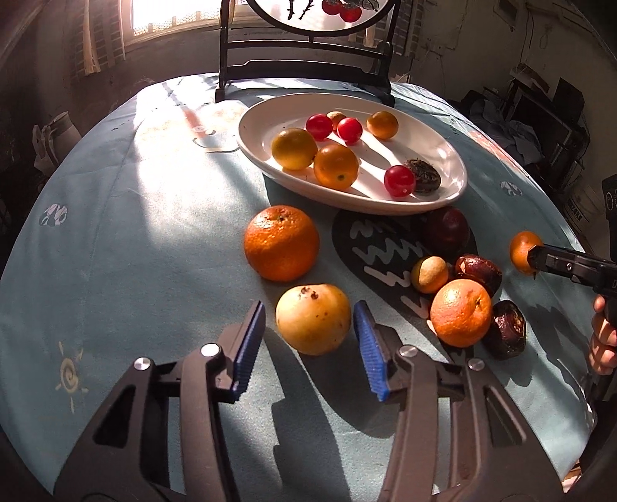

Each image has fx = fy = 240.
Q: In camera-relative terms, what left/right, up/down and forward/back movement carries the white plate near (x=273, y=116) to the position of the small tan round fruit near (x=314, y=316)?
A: 0.047 meters to the right, 0.194 meters down and 0.164 meters back
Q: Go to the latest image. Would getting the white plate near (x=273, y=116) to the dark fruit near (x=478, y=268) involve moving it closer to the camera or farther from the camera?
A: Closer
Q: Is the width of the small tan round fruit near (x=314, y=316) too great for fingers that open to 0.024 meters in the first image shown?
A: Yep
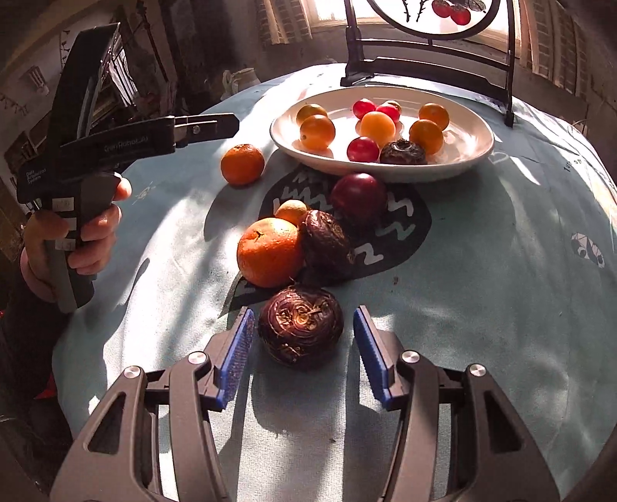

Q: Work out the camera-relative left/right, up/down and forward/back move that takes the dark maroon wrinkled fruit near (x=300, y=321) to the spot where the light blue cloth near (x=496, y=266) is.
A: 0.134 meters to the right, 0.024 meters up and 0.014 meters forward
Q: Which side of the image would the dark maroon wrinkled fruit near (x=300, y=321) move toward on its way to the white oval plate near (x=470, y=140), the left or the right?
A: Right
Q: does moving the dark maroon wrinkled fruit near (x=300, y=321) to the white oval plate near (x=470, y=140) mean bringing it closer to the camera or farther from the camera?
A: Farther
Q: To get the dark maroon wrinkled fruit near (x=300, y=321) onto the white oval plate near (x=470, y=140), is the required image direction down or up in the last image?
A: Up
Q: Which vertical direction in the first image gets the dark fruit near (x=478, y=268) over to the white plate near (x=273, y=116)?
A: Up
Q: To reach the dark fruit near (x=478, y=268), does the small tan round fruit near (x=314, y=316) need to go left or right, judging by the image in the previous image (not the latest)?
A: Right
